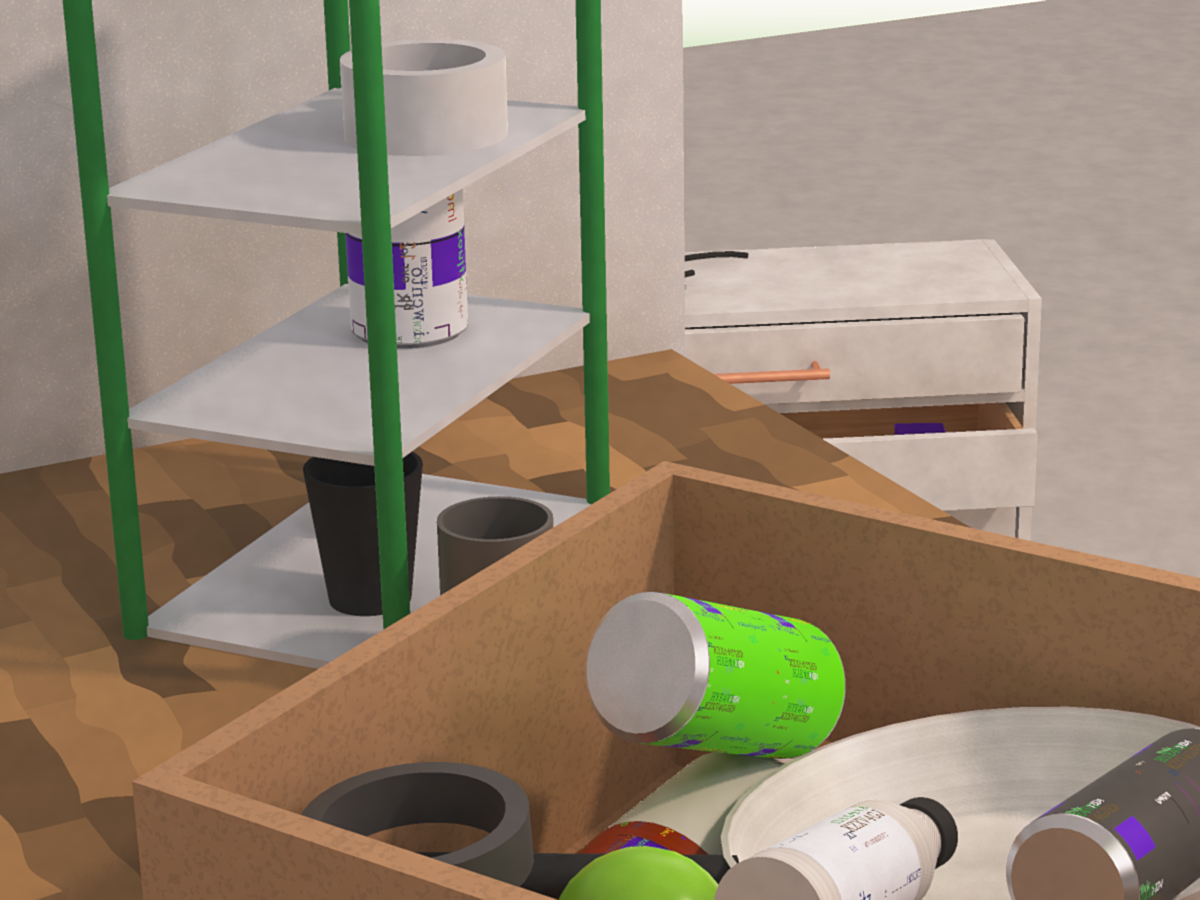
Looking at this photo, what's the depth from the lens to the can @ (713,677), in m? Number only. 1.10
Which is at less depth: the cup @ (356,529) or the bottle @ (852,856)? bottle
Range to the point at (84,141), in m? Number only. 1.42
